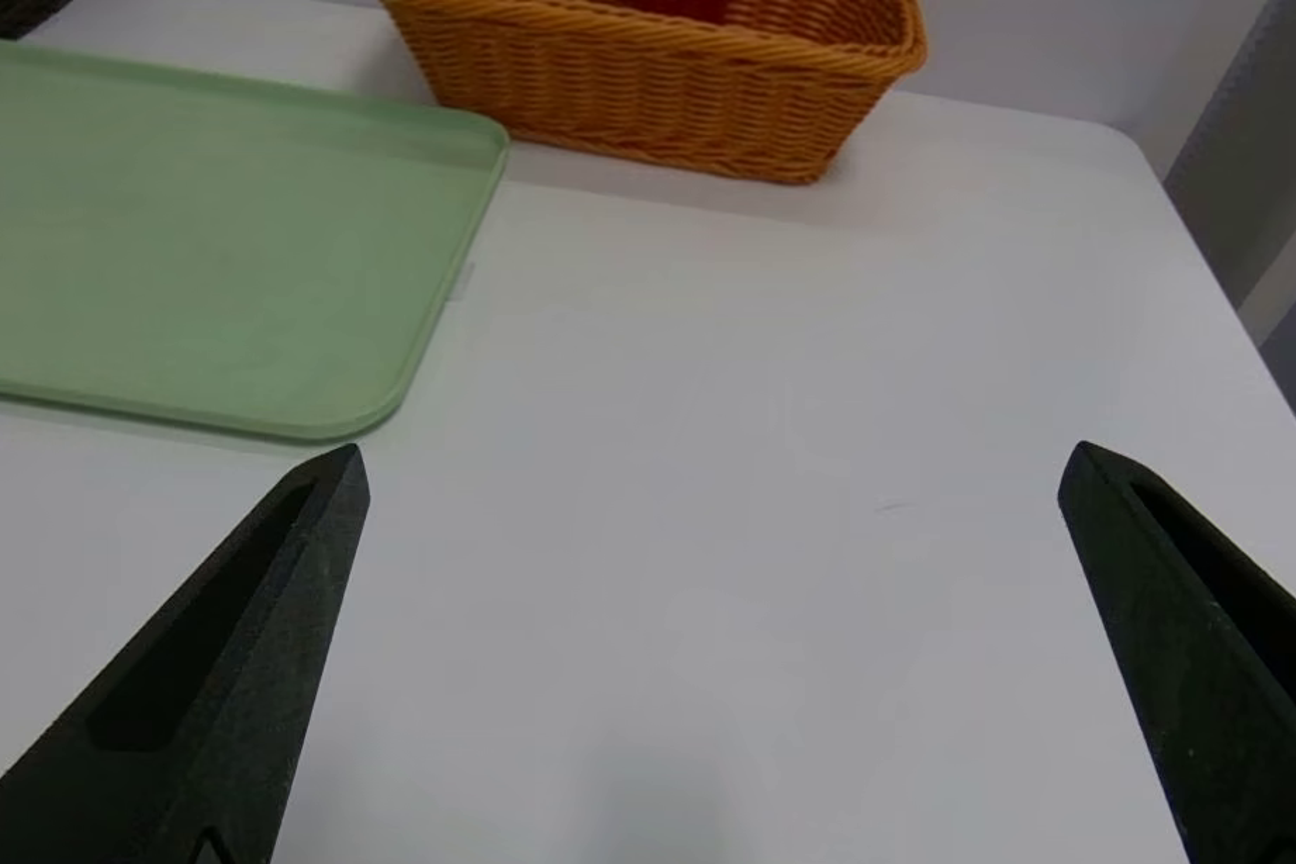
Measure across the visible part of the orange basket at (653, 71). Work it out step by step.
Real size ≈ 24.4 cm
Edge pixels: (434, 92), (884, 92)
Apparent size = 884 - 434 = 450 px
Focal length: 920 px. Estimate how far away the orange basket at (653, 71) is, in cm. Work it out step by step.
Depth = focal length * real size / apparent size = 920 * 24.4 / 450 = 49.9 cm
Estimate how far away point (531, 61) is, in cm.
47.5
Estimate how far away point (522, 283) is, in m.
0.433
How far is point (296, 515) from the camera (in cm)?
10.4
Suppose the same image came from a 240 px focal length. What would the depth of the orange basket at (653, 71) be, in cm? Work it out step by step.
Depth = focal length * real size / apparent size = 240 * 24.4 / 450 = 13.0 cm
